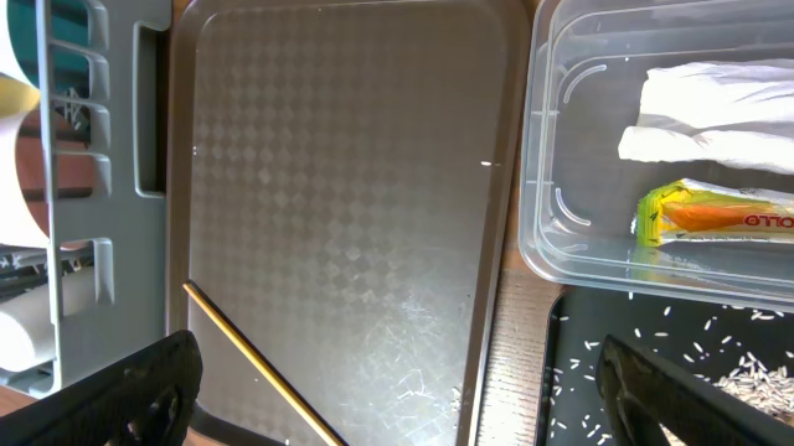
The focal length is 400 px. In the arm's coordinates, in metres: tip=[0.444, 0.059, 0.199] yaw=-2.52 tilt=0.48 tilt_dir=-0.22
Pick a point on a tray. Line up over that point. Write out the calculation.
Tray: at (345, 99)
Going straight down, the gripper lands at: (488, 249)
Gap right in the image ~ -0.112 m
Gap up in the image ~ 0.112 m
Image right, in the arm's axes = (cos(yaw), sin(yaw)) = (cos(-2.52), sin(-2.52)) = (-0.813, -0.582)
Image up, in the arm's axes = (-sin(yaw), cos(yaw)) = (0.582, -0.813)
Move = gap right * image right + gap up * image up = -0.112 * (-0.813, -0.582) + 0.112 * (0.582, -0.813) = (0.156, -0.026) m
New position = tip + move = (0.444, 0.059) + (0.156, -0.026) = (0.600, 0.033) m
Distance to move = sqrt(0.156**2 + (-0.026)**2) = 0.158 m
Lined up before the move (within 0.02 m)? 0.158 >= 0.02, so no
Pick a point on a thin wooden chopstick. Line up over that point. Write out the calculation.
Thin wooden chopstick: at (307, 413)
Going straight down, the gripper lands at: (488, 249)
Gap right in the image ~ -0.154 m
Gap up in the image ~ -0.154 m
Image right, in the arm's axes = (cos(yaw), sin(yaw)) = (cos(-2.52), sin(-2.52)) = (-0.813, -0.582)
Image up, in the arm's axes = (-sin(yaw), cos(yaw)) = (0.582, -0.813)
Move = gap right * image right + gap up * image up = -0.154 * (-0.813, -0.582) + (-0.154) * (0.582, -0.813) = (0.036, 0.215) m
New position = tip + move = (0.444, 0.059) + (0.036, 0.215) = (0.480, 0.274) m
Distance to move = sqrt(0.036**2 + 0.215**2) = 0.218 m
Lined up before the move (within 0.02 m)? 0.218 >= 0.02, so no
